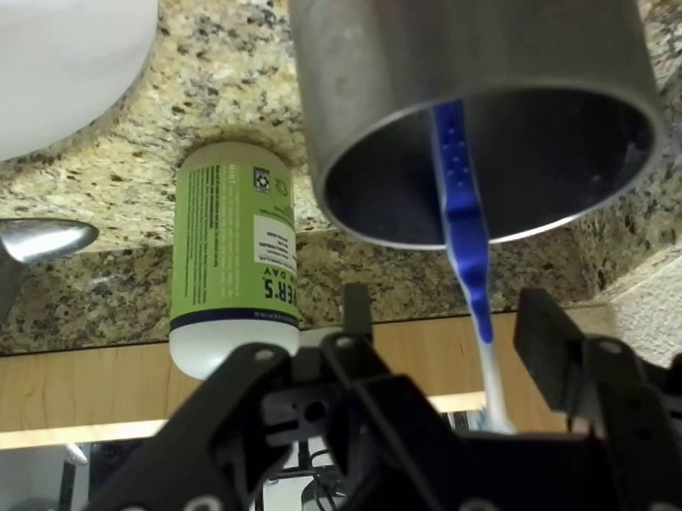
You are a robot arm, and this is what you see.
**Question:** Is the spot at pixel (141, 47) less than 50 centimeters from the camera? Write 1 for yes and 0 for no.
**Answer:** 1

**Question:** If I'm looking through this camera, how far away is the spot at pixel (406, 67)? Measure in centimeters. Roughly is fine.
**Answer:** ~12 centimeters

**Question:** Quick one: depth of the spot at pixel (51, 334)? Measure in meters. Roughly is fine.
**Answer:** ~0.42 meters

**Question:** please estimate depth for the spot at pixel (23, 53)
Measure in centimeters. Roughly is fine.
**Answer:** ~24 centimeters

